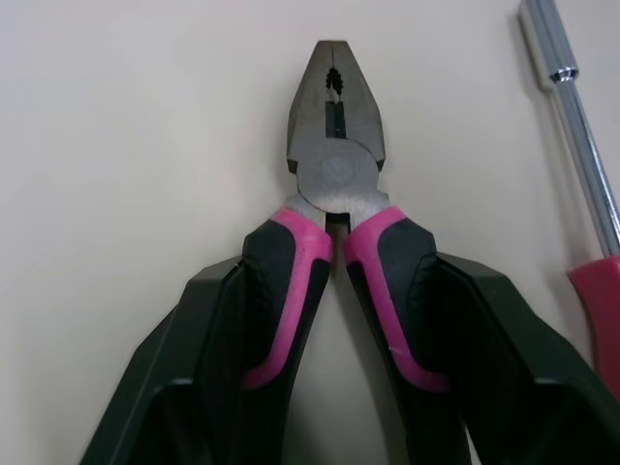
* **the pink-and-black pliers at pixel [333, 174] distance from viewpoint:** 96 mm
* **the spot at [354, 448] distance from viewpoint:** 88 mm
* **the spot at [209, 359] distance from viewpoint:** 60 mm
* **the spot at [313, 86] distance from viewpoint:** 105 mm
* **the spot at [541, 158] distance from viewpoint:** 111 mm
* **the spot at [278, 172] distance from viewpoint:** 108 mm
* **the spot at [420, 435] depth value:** 74 mm
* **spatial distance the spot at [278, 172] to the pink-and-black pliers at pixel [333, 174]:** 19 mm
